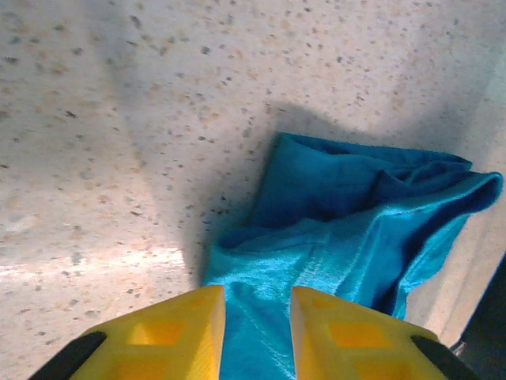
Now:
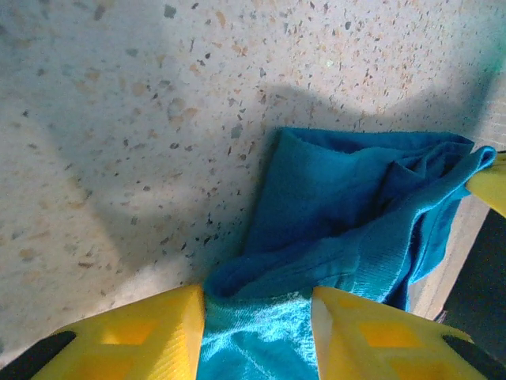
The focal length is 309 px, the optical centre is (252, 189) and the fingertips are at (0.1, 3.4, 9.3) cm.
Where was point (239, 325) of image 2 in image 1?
[235, 272]
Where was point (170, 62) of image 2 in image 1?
[203, 82]
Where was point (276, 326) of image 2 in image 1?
[265, 282]
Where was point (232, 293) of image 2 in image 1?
[231, 247]
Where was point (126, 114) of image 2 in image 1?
[172, 114]
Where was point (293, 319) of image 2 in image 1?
[279, 278]
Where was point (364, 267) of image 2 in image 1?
[333, 240]
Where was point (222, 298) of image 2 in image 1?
[224, 249]
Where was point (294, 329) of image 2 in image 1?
[280, 289]
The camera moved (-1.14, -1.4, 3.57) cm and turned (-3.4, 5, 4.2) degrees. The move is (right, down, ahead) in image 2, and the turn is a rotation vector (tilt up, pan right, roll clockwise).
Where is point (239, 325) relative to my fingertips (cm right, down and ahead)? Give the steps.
In image 1: (235, 272)
Lens distortion: small
With the camera's turn undone = (235, 272) rotated by (3.4, -5, -4.2) degrees = (214, 255)
Parallax in y = 255 - 325 = -70 px
Pixels from centre = 255 - 189 = 66 px
Depth = (focal length * move down - pixels from centre * move ahead) / parallax = (309 * (-1.4) - 66 * 3.57) / (-70) = (-432.6 - 235.62) / (-70) = -668.22 / (-70) = 9.5 cm
Right of the camera = (x - centre x) * depth / focal length = (239 - 252) * 9.5 / 309 = -0.4 cm
Down from the camera = (y - centre y) * depth / focal length = (325 - 189) * 9.5 / 309 = 4.2 cm
From the fingertips = (right, down, depth) - fingertips = (-0.4, 4.2, 9.5) - (0.1, 3.4, 9.3) = (-0.5, 0.8, 0.2) cm
Would the fingertips close on that exact spot? yes
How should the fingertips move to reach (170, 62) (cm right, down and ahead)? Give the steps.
In image 1: (203, 82)
Lens distortion: small
With the camera's turn undone = (203, 82) rotated by (3.4, -5, -4.2) degrees = (165, 64)
Parallax in x = 165 - 170 = -5 px, too small to triangulate
Depth by eye ~ 7.7 cm
Right of the camera = (x - centre x) * depth / focal length = (170 - 252) * 7.7 / 309 = -2.0 cm
Down from the camera = (y - centre y) * depth / focal length = (62 - 189) * 7.7 / 309 = -3.2 cm
From the fingertips = (right, down, depth) - fingertips = (-2.0, -3.2, 7.7) - (0.1, 3.4, 9.3) = (-2.1, -6.6, -1.6) cm
Would the fingertips close on that exact spot? no
